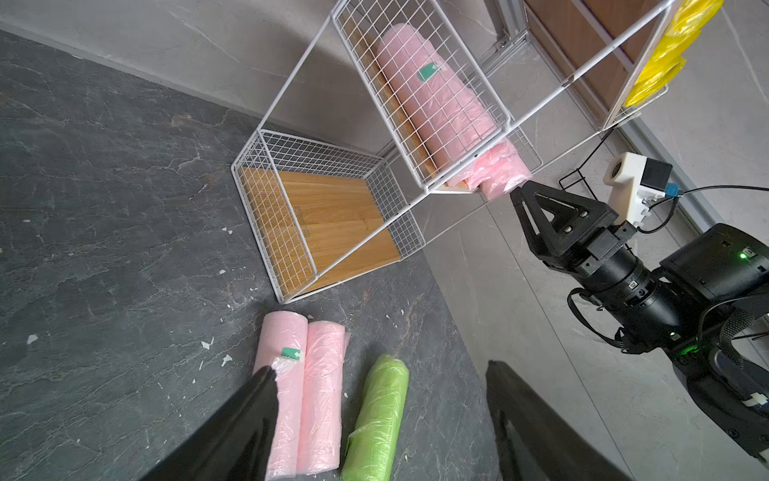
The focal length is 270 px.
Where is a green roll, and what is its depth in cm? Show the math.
Pixel: (372, 441)
Opposite edges: (358, 416), (400, 424)
Size in pixels = √((400 - 358)² + (424 - 416)²) = 43 px
True size ≈ 5.1 cm
Distance from the camera = focal length · true size / size in pixels = 270 · 5.1 / 43 = 32.0 cm
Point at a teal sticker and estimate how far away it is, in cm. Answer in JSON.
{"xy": [428, 71], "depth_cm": 23.0}
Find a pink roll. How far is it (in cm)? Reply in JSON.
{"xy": [284, 326], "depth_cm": 28.8}
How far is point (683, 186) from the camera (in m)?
0.446
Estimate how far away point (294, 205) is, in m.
0.428
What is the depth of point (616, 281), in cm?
27.6
